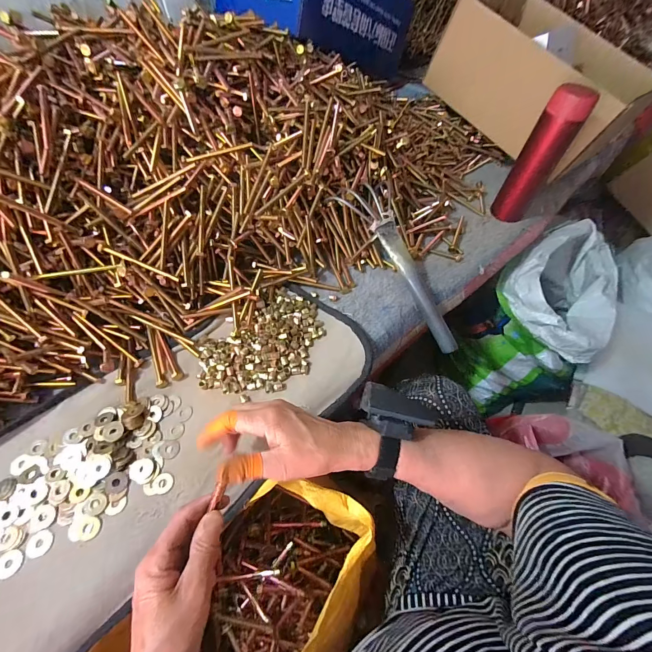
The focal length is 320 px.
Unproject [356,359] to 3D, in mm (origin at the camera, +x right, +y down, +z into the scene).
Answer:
(42, 46, 434)

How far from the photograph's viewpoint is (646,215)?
41.61 inches

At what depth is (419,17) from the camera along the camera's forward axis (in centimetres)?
110.6

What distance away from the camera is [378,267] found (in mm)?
522

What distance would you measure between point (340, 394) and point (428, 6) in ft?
4.593

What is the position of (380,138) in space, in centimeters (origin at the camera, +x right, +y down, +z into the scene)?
(9.3, -32.0, 53.7)

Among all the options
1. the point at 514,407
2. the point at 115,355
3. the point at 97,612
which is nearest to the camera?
the point at 97,612

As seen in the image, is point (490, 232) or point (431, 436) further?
point (490, 232)

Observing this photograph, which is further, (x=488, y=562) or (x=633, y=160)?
(x=633, y=160)

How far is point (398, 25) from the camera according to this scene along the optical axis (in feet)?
2.720

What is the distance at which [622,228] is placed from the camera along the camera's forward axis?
1078 mm

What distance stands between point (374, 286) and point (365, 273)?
0.096ft

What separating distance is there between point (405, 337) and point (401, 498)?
22.8 centimetres

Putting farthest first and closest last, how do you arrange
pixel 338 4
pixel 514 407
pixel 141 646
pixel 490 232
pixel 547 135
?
pixel 514 407, pixel 338 4, pixel 490 232, pixel 547 135, pixel 141 646

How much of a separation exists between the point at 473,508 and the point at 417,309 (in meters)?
0.269

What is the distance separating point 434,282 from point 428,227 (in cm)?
15.3

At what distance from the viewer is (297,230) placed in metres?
0.485

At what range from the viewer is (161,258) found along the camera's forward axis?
42.6 centimetres

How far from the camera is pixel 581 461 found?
598 mm

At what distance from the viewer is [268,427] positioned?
0.285 metres

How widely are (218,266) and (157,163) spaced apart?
156mm

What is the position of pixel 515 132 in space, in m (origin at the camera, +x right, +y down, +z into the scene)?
(0.378, -0.385, 0.628)

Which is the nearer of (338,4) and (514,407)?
(338,4)
